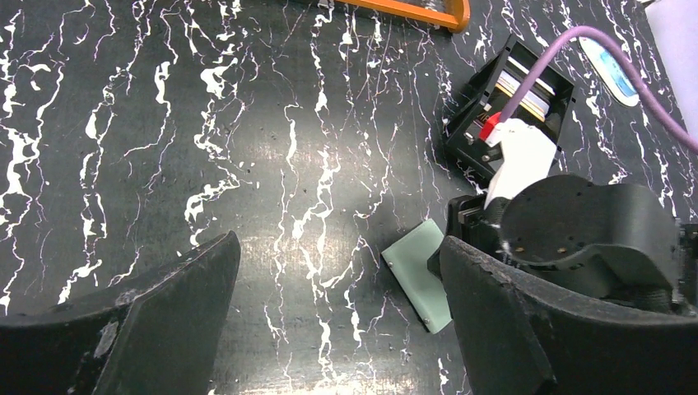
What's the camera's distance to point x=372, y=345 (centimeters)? about 36.8 cm
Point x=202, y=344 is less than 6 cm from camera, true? no
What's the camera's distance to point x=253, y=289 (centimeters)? about 34.8 cm
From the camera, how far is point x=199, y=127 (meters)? about 0.378 m
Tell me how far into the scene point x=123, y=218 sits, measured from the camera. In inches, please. about 13.0 in
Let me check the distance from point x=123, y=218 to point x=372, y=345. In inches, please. about 10.8 in
